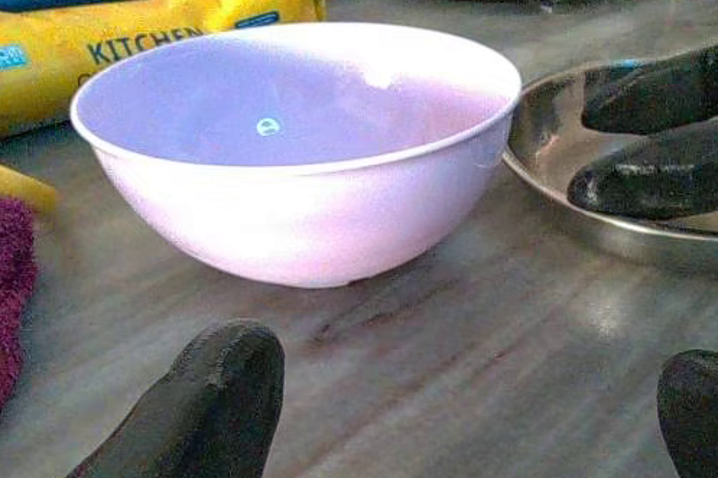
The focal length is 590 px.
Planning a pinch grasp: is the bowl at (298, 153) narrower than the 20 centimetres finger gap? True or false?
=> True.
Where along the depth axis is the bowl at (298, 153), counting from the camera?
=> About 239 millimetres.
